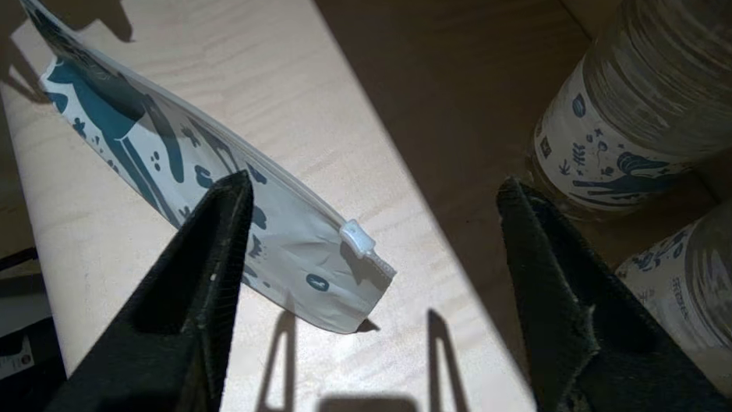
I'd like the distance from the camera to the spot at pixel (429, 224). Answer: approx. 0.272m
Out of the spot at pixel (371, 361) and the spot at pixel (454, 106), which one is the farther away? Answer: the spot at pixel (454, 106)
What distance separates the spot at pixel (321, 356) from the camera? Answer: approx. 0.242m
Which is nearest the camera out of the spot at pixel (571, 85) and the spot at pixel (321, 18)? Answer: the spot at pixel (571, 85)
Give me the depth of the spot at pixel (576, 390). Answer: approx. 0.084m
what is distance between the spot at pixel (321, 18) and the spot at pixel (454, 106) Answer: approx. 0.103m
